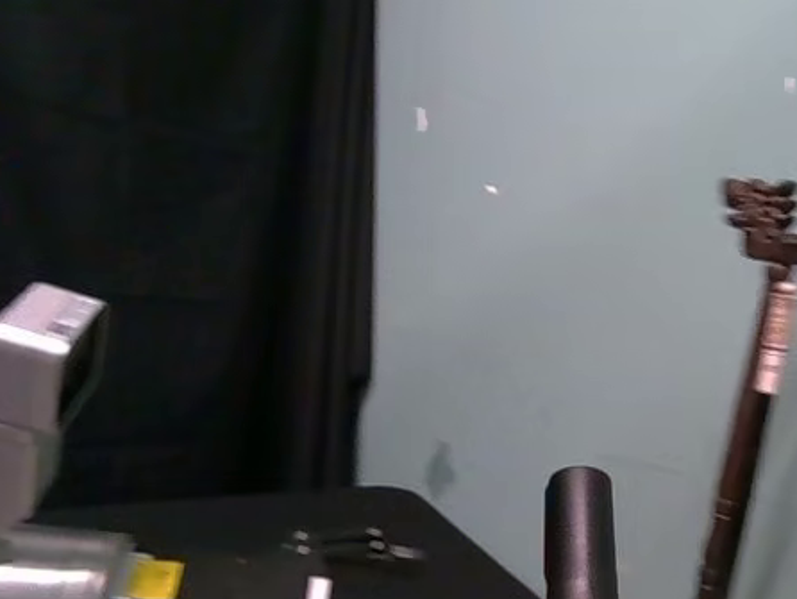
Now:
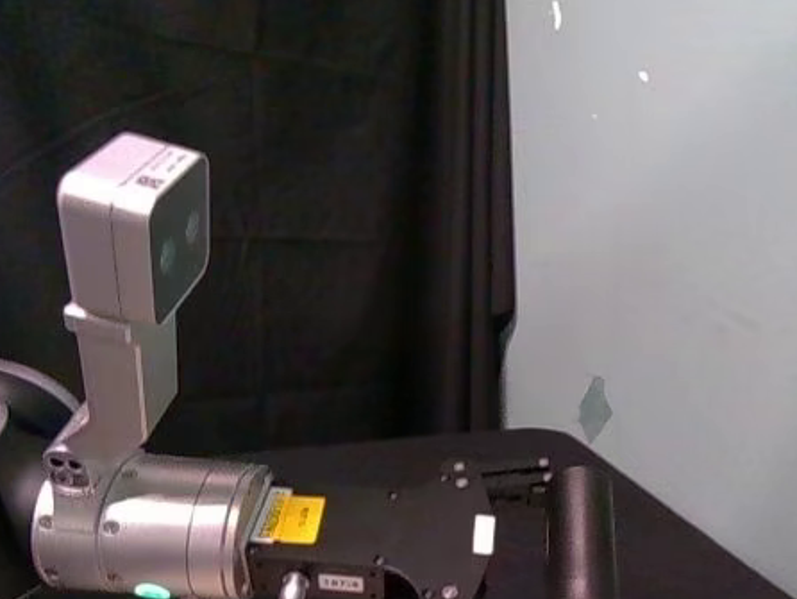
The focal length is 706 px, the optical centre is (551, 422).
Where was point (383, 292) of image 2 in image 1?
[242, 350]
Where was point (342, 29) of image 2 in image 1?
[215, 106]
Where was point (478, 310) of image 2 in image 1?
[335, 372]
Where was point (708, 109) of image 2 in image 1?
[540, 227]
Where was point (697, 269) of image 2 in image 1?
[529, 358]
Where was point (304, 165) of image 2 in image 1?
[169, 227]
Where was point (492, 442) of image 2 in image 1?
[339, 502]
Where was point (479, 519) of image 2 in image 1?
[315, 581]
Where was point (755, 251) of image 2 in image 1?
[573, 349]
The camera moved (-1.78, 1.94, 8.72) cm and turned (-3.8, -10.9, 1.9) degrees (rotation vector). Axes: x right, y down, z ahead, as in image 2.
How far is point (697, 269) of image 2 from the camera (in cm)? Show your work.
In image 1: (529, 358)
Lens distortion: small
With the camera's turn undone = (529, 358) rotated by (3.8, 10.9, -1.9) degrees = (662, 308)
Parallax in y = 308 − 269 = 39 px
Pixels from centre = 308 − 422 = -114 px
Depth = (focal length × move down − pixels from centre × move ahead) ÷ parallax = (706 × 1.94 − (-114) × 8.72) ÷ 39 = (1369.64 − (-994.08)) ÷ 39 = 2363.72 ÷ 39 = 60.6 cm
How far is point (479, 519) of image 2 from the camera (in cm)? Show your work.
In image 1: (315, 581)
Lens distortion: small
With the camera's turn undone = (315, 581) rotated by (3.8, 10.9, -1.9) degrees = (463, 532)
Parallax in x = 463 − 479 = -16 px
Pixels from centre = 463 − 551 = -88 px
Depth = (focal length × move right − pixels from centre × move ahead) ÷ parallax = (706 × (-1.78) − (-88) × 8.72) ÷ (-16) = (-1256.68 − (-767.36)) ÷ (-16) = -489.32 ÷ (-16) = 30.6 cm
